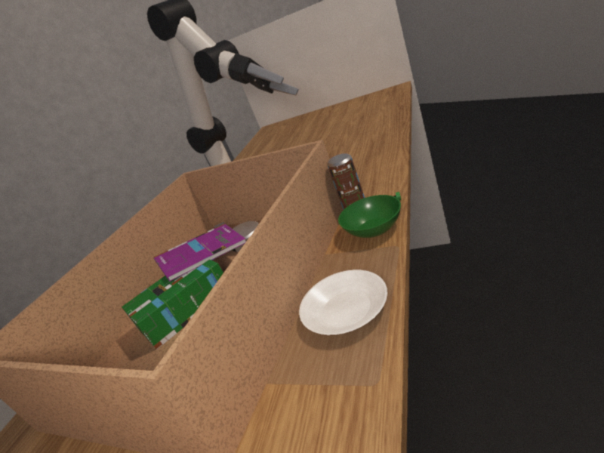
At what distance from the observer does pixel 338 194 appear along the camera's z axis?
86.9cm

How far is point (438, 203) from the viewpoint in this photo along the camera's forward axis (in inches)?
76.26

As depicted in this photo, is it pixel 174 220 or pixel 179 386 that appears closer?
pixel 179 386

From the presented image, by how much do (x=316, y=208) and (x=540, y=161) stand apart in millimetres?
2108

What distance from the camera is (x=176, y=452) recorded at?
513 mm

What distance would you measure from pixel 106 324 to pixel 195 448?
413 mm

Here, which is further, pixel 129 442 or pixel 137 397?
pixel 129 442

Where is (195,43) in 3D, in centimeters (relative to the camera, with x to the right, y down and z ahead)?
(-26.4, -45.5, 100.7)

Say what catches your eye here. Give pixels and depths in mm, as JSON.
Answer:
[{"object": "bowl", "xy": [371, 216], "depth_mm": 849}, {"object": "plate", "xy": [343, 302], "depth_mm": 660}, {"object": "box", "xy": [171, 303], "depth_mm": 741}, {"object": "can", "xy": [345, 179], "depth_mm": 835}]

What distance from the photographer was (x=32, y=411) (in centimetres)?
61.9

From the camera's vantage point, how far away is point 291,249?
68.9 cm

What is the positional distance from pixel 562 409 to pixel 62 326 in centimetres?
134.7

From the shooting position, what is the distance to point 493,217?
208.9 centimetres

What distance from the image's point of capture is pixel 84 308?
76.2 cm

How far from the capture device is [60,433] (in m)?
0.636

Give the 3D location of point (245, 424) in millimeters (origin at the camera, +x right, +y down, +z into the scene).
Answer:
(-73, 259, 529)

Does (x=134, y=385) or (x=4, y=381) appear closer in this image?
(x=134, y=385)

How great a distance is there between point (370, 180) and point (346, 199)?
0.183 meters
